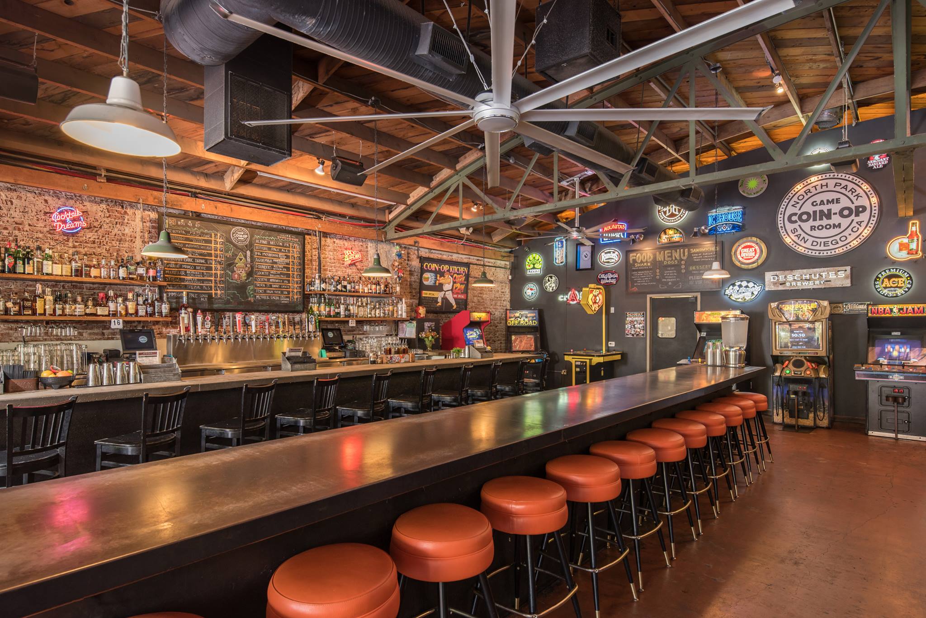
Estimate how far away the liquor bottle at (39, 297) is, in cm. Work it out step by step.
Edge pixels: (39, 283), (39, 316)
True size ≈ 35.2 cm
Size in pixels = 316 - 283 = 33 px
Focal length ≈ 480 px
Depth = focal length × true size / size in pixels = 480 × 35.2 / 33 = 512.0 cm
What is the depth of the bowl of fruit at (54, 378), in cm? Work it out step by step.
Edge pixels: (39, 378), (74, 377)
True size ≈ 29.8 cm
Size in pixels = √((74 - 39)² + (378 - 377)²) = 35 px
Depth = focal length × true size / size in pixels = 480 × 29.8 / 35 = 408.7 cm
